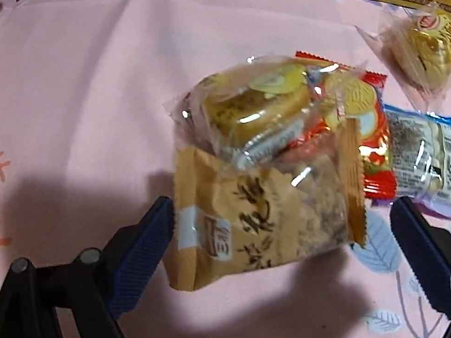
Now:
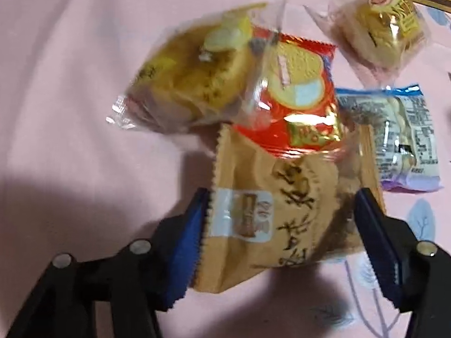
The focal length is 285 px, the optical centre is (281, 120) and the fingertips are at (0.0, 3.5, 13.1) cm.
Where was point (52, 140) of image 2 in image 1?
[113, 152]
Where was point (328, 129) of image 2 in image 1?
[380, 159]
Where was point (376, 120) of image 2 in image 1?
[413, 138]
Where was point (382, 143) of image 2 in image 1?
[414, 160]
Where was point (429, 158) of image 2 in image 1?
out of view
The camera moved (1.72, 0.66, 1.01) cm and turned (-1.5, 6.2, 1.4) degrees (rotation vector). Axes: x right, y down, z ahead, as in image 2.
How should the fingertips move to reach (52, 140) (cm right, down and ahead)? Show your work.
In image 1: (113, 152)
Lens distortion: too large to triangulate
Depth by eye ≈ 11.6 cm
Right of the camera ≈ -12.3 cm
Down from the camera ≈ 1.1 cm
From the fingertips = (right, down, depth) - fingertips = (-12.3, 1.1, 11.6) - (0.0, 3.5, 13.1) = (-12.3, -2.4, -1.5) cm
Between the fingers? no
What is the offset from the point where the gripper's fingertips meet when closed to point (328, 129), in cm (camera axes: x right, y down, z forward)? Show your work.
In image 1: (380, 159)
Lens distortion: too large to triangulate
Depth by eye ≈ 14.0 cm
Right of the camera = (x - centre x) × depth / focal length = (328 - 281) × 14.0 / 285 = 2.3 cm
Down from the camera = (y - centre y) × depth / focal length = (129 - 120) × 14.0 / 285 = 0.4 cm
From the fingertips = (right, down, depth) - fingertips = (2.3, 0.4, 14.0) - (0.0, 3.5, 13.1) = (2.3, -3.1, 0.9) cm
Between the fingers? no
